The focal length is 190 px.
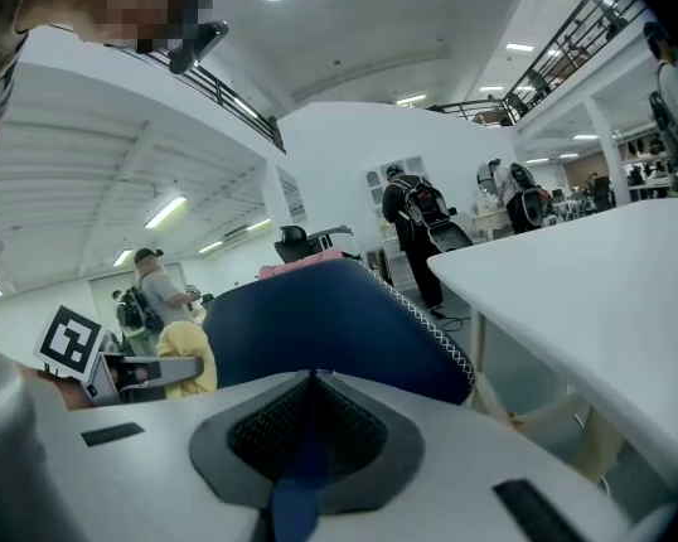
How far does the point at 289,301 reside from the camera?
0.275 meters

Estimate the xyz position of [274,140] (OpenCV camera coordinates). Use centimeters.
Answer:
(-120.2, -256.2, 315.3)

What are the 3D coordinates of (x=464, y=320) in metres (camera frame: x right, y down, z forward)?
(1.092, 0.421, 1.496)

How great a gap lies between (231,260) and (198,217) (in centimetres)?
197.1

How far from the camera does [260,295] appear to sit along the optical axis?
0.929ft

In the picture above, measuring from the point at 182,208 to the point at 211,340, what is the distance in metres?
3.905

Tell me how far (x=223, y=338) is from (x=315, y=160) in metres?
3.397

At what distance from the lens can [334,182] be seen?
2988 millimetres

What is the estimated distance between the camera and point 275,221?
2446 millimetres

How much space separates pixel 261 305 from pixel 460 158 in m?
3.783

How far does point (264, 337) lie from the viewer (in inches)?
10.16

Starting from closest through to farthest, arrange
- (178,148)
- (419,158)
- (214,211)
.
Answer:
(178,148) < (419,158) < (214,211)

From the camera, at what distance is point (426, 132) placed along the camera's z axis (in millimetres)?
2696

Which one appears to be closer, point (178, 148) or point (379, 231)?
point (178, 148)

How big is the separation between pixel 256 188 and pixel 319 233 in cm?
235.8

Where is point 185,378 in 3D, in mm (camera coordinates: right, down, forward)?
(-176, 128, 162)

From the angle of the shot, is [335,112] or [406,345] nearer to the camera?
[406,345]

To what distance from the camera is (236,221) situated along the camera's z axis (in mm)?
4556

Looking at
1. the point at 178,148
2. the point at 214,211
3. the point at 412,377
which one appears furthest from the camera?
the point at 214,211

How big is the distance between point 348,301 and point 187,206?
398.3 centimetres

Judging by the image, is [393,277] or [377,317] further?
[393,277]

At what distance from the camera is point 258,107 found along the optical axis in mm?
3798

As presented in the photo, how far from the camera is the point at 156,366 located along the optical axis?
5.30 inches
